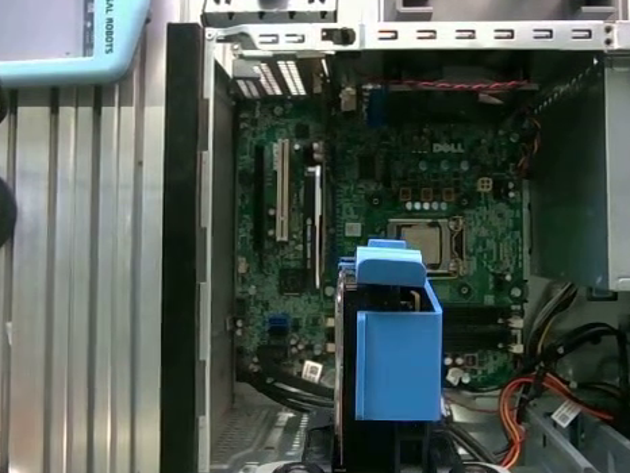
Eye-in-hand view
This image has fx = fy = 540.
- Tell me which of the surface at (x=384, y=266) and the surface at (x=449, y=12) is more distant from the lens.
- the surface at (x=449, y=12)
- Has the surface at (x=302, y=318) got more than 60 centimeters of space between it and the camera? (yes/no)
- no
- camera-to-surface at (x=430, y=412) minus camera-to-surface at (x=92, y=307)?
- about -37.7 centimeters
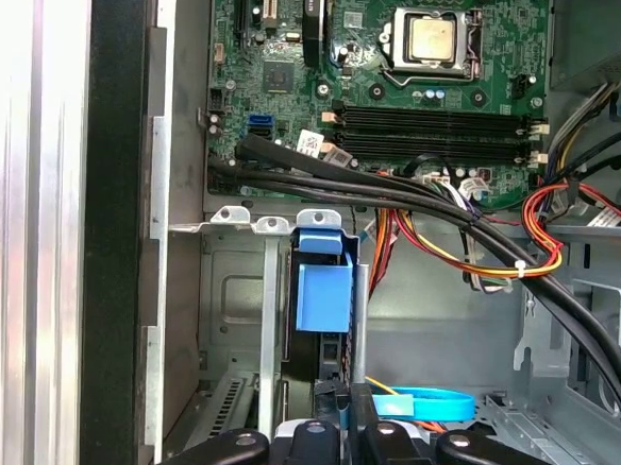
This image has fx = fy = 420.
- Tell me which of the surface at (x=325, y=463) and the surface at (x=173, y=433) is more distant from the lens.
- the surface at (x=173, y=433)
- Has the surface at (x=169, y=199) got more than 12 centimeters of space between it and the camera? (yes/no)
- yes
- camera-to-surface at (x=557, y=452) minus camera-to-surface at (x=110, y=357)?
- about 9.8 centimeters
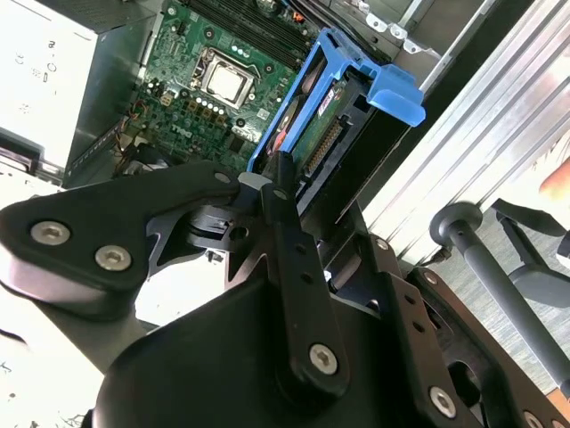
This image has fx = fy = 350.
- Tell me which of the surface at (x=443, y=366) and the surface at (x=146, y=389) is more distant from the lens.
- the surface at (x=443, y=366)
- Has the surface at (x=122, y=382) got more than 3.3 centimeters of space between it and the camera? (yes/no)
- yes
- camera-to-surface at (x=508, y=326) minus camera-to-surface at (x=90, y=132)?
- about 171.1 centimeters
